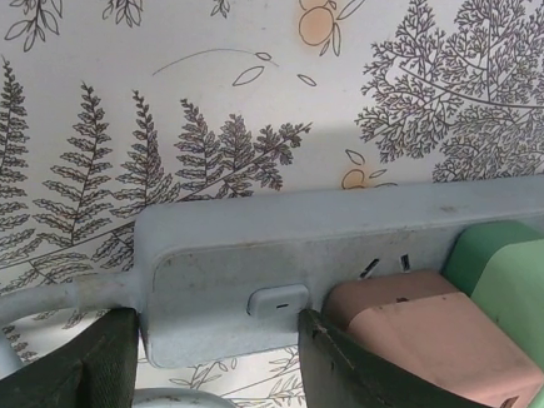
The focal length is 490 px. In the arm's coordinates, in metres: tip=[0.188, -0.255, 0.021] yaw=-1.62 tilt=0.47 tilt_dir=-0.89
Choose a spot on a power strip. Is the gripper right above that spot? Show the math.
Power strip: pixel (229, 270)
Where the gripper would land: (215, 315)
Offset right in the image ≈ 0.001 m
Offset up in the image ≈ 0.023 m
Image right, in the arm's axes = (cos(yaw), sin(yaw)) = (cos(-1.62), sin(-1.62)) = (-0.049, -0.999)
Image up, in the arm's axes = (-sin(yaw), cos(yaw)) = (0.999, -0.049)
Move = offset right × image right + offset up × image up = 0.001 × (-0.049, -0.999) + 0.023 × (0.999, -0.049) = (0.023, -0.002) m
New position = tip + move = (0.188, -0.255) + (0.023, -0.002) = (0.211, -0.257) m
Length of the move = √(0.023² + (-0.002)²) = 0.023 m
Lined up (within 0.02 m)? 0.023 ≥ 0.02, so no
